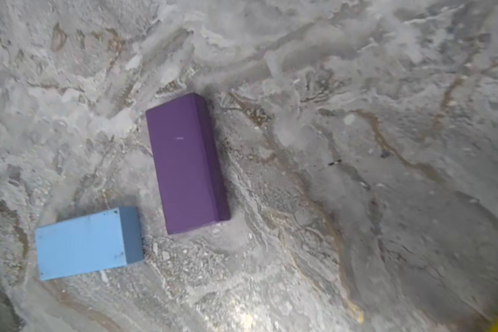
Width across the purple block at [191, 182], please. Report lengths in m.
0.031 metres
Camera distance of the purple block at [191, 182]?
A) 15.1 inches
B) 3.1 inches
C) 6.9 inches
C) 6.9 inches
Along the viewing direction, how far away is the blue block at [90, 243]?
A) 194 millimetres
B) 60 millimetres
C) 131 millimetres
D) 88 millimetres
A) 194 millimetres
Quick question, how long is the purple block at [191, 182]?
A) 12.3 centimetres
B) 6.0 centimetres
B) 6.0 centimetres
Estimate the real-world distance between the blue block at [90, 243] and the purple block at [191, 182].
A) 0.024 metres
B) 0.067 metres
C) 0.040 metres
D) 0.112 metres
B) 0.067 metres
